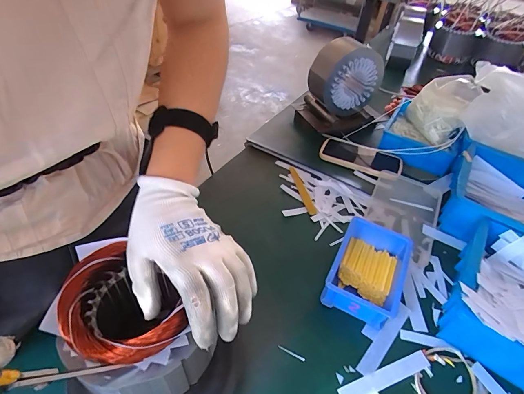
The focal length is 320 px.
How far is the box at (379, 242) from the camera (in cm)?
48.7
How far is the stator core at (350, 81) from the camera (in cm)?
73.0
